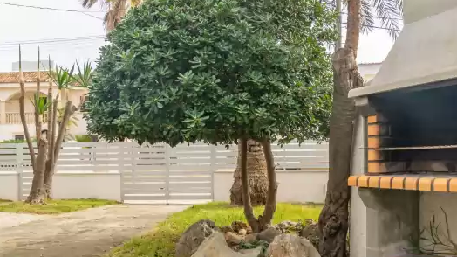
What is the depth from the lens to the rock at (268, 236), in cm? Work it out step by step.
Edges: (257, 240), (279, 229)
Real size parallel to the image plane ~ 31.1 cm
Apparent size = sqrt((279 - 257)**2 + (240 - 229)**2) = 25 px
Focal length ~ 380 px
Distance from the camera = focal length * real size / apparent size = 380 * 31.1 / 25 = 472.7 cm
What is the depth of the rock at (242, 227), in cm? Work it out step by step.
Edges: (230, 225), (252, 231)
Real size parallel to the image plane ~ 35.5 cm
Apparent size = sqrt((252 - 230)**2 + (231 - 225)**2) = 23 px
Distance from the camera = focal length * real size / apparent size = 380 * 35.5 / 23 = 586.5 cm
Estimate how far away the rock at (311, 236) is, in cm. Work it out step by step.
Edges: (317, 222), (317, 248)
Real size parallel to the image plane ~ 30.7 cm
Apparent size = 248 - 222 = 26 px
Distance from the camera = focal length * real size / apparent size = 380 * 30.7 / 26 = 448.7 cm
